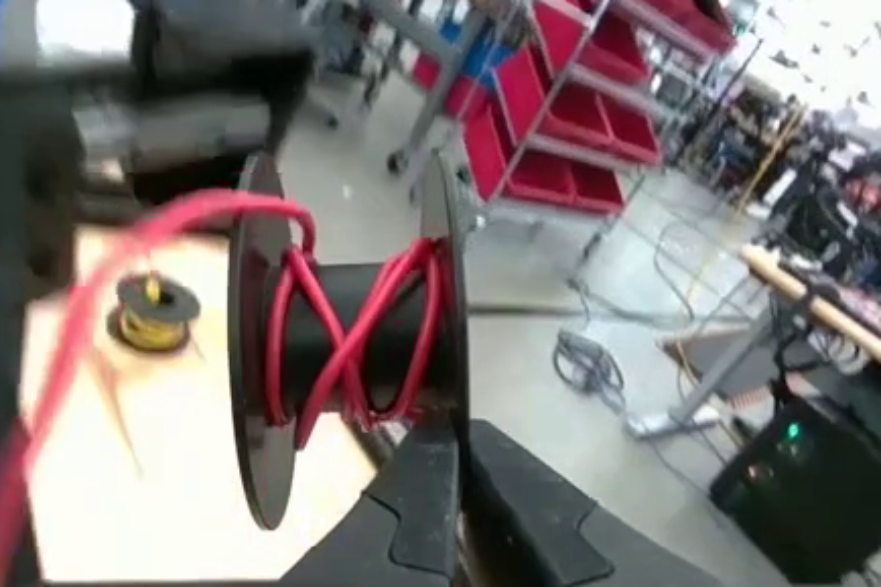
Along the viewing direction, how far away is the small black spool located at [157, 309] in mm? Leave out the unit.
520
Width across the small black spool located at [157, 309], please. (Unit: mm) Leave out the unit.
56
